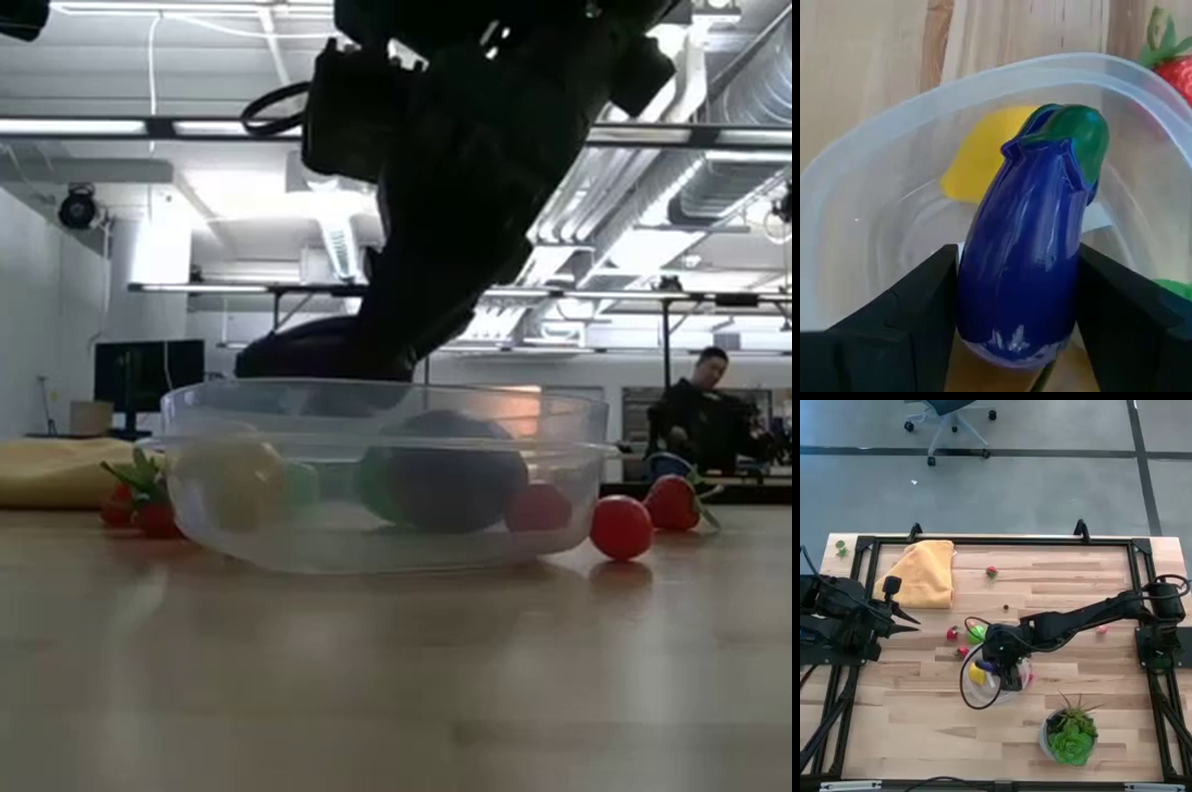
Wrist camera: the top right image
Input: Width across the purple toy eggplant located at 1027,268, please. Answer in m. Round it. Tell me briefly.
Output: 0.03 metres
Input: Can you tell how far the open tupperware located at 824,208 is from the camera (m)? Round it. Tell me briefly.
Output: Looks like 0.19 metres.
Input: Taking depth into account, what's the distance between the open tupperware located at 824,208 and the purple toy eggplant located at 1027,268 (m)? Round it. Tell me briefly.
Output: Approximately 0.14 metres.
Input: Measure longest side of the purple toy eggplant located at 1027,268. Answer in m. Round it. Tell me briefly.
Output: Best guess, 0.07 metres.
